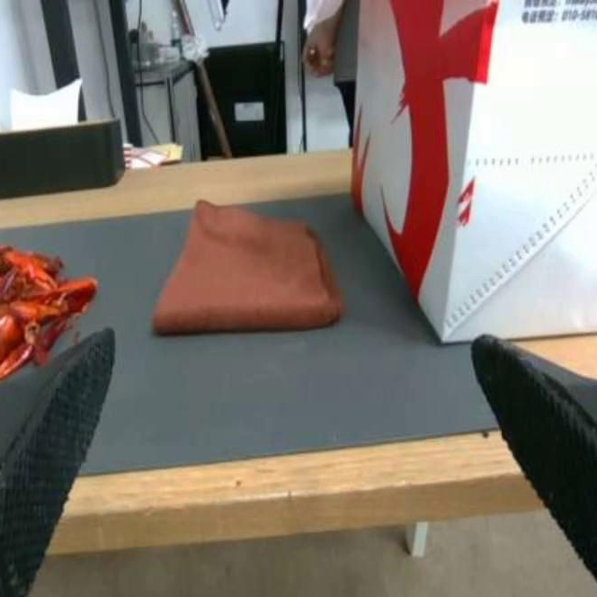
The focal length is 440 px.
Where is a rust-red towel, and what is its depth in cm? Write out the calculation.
Pixel: (249, 272)
Edges: (173, 268), (327, 262)
Size in the image = sqrt((327 - 173)^2 + (268 - 262)^2) = 154 px
Real size: about 13.9 cm
Distance from the camera = focal length * real size / size in the image = 440 * 13.9 / 154 = 39.7 cm
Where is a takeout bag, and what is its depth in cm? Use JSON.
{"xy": [519, 136], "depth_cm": 26.4}
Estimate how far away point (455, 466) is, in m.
0.232
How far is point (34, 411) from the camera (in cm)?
8.8
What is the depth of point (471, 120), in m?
0.262
